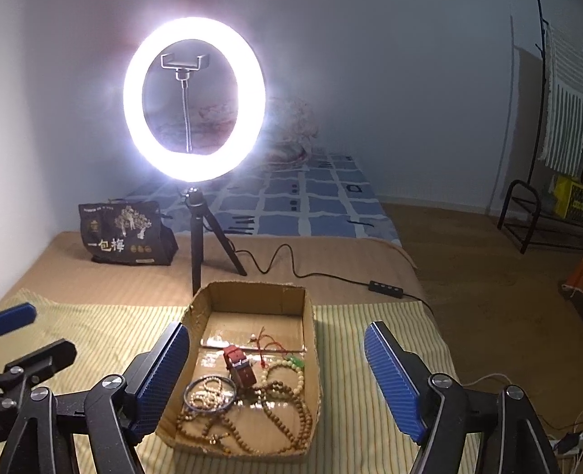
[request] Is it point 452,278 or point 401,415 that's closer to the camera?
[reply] point 401,415
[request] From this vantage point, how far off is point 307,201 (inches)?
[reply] 36.2
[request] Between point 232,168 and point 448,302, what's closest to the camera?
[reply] point 232,168
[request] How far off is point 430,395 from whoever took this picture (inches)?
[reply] 2.8
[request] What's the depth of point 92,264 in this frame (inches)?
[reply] 21.7
